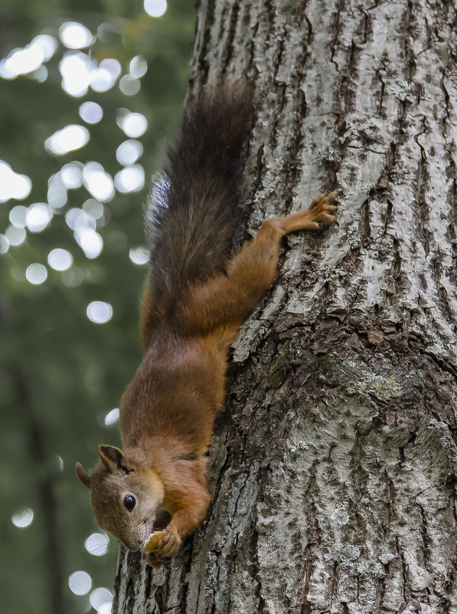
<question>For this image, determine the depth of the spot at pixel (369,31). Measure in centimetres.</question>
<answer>The camera is 73.9 cm from the spot at pixel (369,31).</answer>
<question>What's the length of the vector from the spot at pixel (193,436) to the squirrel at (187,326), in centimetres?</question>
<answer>Estimated: 8.8 cm.</answer>
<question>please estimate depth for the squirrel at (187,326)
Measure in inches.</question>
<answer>I'd say 30.3 in.</answer>
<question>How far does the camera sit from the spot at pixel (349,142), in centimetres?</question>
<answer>The camera is 70.3 cm from the spot at pixel (349,142).</answer>
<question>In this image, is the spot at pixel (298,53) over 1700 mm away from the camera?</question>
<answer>nope</answer>
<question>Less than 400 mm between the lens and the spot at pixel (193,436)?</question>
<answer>nope</answer>
